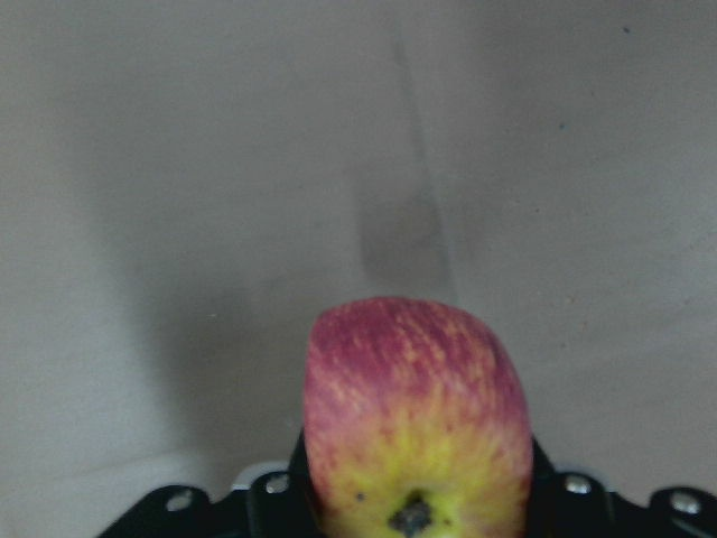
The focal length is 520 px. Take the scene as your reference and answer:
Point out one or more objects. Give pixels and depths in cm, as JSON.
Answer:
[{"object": "apple", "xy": [415, 436], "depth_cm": 10.5}]

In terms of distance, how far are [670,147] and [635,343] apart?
3.31 inches

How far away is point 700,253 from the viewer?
221mm

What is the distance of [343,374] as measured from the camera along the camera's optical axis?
0.115 meters

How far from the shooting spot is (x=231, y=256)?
0.209 metres

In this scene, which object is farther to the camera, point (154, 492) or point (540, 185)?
point (540, 185)

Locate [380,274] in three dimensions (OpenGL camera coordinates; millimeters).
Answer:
(7, -3, -214)

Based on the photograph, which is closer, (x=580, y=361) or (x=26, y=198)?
(x=26, y=198)

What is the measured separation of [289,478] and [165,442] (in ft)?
0.409

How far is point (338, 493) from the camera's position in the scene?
0.108 meters

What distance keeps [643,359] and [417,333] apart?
15.4cm

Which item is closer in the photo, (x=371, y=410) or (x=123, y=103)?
(x=371, y=410)

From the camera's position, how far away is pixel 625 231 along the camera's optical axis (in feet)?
0.715

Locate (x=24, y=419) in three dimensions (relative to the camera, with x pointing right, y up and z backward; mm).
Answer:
(-140, -63, -213)

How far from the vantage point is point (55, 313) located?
208mm

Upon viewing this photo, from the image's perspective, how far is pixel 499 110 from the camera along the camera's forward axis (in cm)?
20.9

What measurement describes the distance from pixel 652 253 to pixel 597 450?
8.9 cm

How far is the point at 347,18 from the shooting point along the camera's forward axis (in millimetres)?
201
